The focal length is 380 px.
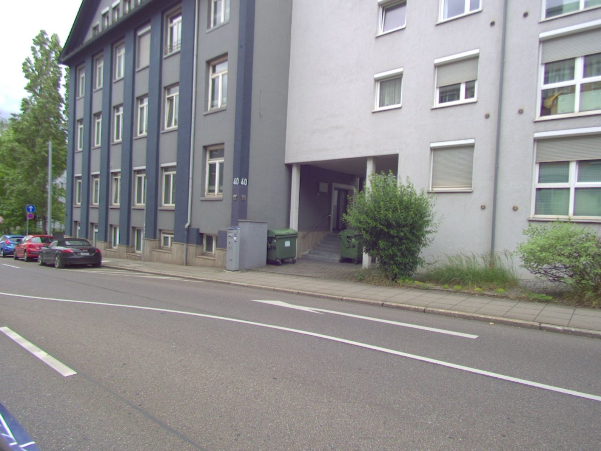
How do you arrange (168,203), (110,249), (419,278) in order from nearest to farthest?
1. (419,278)
2. (168,203)
3. (110,249)

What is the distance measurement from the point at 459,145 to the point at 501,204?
7.51 feet

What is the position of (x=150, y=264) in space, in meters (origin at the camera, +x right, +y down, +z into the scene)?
(-7.44, 1.88, 18.52)

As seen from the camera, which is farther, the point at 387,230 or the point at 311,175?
the point at 311,175

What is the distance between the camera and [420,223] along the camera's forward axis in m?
10.3

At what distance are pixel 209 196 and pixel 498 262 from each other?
38.4 ft

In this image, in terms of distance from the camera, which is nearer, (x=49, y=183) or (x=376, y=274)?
(x=376, y=274)

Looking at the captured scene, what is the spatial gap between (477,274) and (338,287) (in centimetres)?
365

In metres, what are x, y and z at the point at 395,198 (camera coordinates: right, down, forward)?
(2.67, -0.74, 10.64)

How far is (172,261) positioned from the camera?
58.7 ft

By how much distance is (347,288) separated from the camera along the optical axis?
10.3m

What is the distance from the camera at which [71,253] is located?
54.5 ft

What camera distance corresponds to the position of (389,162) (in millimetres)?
16394

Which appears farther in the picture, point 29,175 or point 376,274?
point 29,175

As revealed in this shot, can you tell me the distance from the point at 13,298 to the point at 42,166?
33.1m

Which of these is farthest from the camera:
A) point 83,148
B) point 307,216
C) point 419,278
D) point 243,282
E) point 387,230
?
point 83,148

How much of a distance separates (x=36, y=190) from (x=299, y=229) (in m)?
30.2

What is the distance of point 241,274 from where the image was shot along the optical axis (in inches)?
553

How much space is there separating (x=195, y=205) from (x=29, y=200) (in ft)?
92.5

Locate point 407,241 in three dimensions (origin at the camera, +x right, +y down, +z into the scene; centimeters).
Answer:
(295, 44, 1043)

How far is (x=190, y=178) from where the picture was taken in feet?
56.4

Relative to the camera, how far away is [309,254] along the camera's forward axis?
1828cm

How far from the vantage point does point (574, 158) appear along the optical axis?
33.7 feet
